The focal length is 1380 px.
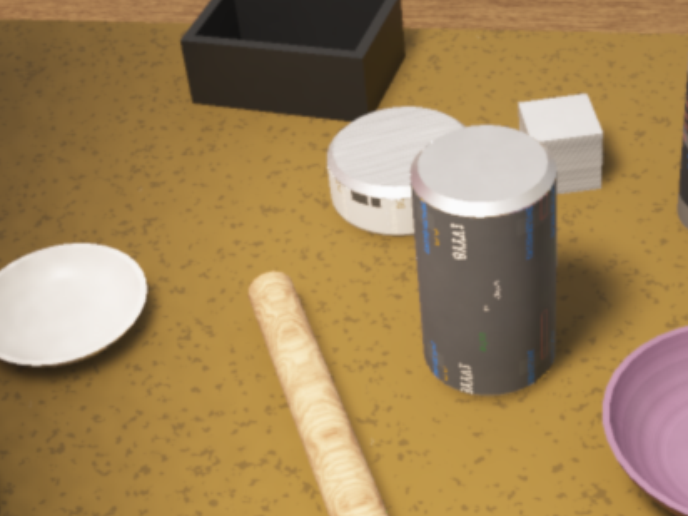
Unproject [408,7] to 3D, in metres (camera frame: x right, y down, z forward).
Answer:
(0.099, -0.387, 2.146)

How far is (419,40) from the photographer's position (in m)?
0.94

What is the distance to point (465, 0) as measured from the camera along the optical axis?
214.4cm

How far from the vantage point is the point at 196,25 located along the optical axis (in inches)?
35.06

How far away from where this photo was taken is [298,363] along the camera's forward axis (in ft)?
2.24

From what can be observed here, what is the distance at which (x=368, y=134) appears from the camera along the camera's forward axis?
805 millimetres

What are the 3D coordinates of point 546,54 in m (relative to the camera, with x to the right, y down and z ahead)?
(0.132, -0.133, 0.913)

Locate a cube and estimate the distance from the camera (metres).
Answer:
(566, 139), 0.778 metres

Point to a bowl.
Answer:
[59,304]

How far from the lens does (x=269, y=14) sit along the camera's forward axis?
0.93m

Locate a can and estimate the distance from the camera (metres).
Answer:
(381, 166), 0.781 metres

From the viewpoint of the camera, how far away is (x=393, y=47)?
898 mm

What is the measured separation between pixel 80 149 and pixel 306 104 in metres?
0.15

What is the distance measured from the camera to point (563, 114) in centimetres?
79.4
